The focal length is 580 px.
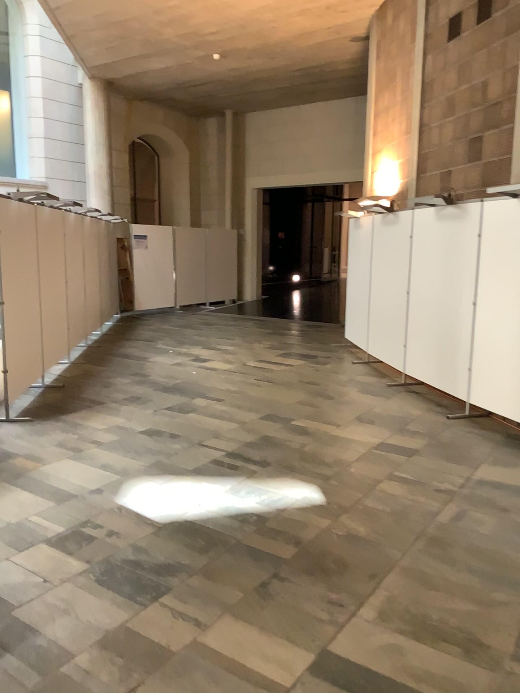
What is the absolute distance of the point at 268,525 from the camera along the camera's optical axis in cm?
327

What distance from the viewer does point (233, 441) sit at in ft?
15.0

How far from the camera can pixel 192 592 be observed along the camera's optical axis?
8.56 ft

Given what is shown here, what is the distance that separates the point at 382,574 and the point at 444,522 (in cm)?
70

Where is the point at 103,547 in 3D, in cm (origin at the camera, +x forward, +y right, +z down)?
(299, -81, 108)

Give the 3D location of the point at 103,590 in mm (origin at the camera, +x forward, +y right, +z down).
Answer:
(2619, -709, 1142)

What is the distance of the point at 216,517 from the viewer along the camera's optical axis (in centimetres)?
336

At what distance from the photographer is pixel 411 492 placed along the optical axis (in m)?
3.67

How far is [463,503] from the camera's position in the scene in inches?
139

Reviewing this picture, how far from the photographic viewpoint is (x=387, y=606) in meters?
2.53

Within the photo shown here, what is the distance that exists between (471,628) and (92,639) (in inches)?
61.1

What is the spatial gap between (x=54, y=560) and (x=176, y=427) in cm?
202

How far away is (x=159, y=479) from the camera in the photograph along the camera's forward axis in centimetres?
385

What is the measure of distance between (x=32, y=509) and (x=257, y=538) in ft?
4.47

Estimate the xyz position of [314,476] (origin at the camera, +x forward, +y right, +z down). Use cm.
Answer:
(392, 38, 94)

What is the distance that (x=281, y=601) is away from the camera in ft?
8.38
